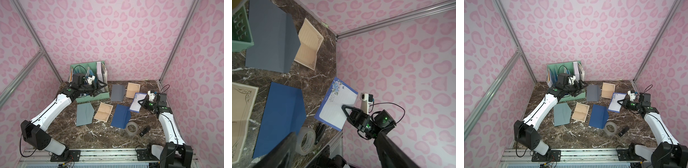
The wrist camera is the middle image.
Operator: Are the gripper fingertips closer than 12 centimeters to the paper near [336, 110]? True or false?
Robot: false
